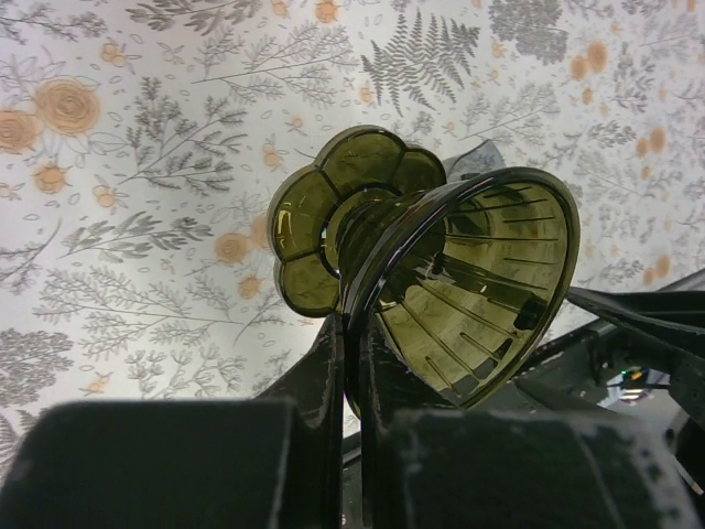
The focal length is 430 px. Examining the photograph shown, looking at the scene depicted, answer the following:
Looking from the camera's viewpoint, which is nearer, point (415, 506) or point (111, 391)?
point (415, 506)

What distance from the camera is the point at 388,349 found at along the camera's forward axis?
0.107m

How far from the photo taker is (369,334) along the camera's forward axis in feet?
0.388

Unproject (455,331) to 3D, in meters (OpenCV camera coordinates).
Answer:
(0.045, 0.031, 0.203)

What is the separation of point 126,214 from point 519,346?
31.1 cm

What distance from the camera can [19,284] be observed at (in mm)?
318

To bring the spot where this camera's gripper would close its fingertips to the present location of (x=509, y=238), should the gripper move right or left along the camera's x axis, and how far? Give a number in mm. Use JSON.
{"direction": "right", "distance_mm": 69}

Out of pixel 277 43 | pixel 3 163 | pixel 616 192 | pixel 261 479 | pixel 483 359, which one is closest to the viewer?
pixel 261 479

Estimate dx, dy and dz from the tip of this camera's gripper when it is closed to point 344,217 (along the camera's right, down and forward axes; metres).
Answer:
(-0.005, -0.042, 0.057)

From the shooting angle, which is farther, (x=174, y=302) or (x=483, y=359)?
(x=174, y=302)

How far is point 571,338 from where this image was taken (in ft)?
2.024

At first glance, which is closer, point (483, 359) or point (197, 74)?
point (483, 359)

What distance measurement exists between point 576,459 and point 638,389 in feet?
2.660

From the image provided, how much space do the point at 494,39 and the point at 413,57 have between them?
0.115m

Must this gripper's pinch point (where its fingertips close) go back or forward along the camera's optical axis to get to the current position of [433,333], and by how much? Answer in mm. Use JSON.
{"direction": "forward", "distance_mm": 55}

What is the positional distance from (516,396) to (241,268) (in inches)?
14.84

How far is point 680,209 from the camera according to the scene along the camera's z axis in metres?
0.702

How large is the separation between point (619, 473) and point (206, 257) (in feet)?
1.242

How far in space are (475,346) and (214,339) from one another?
0.267m

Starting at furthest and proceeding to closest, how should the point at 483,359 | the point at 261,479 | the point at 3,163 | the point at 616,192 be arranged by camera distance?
the point at 616,192 → the point at 3,163 → the point at 483,359 → the point at 261,479

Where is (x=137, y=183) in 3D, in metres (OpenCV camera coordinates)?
(-0.179, -0.066, 0.345)

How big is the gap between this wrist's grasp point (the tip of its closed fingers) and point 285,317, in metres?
0.278

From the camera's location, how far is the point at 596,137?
587 mm

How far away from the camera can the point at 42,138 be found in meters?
0.314

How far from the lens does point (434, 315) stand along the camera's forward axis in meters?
0.209

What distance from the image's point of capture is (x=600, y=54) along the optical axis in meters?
0.572

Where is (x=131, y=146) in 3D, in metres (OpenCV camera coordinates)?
(-0.181, -0.095, 0.340)
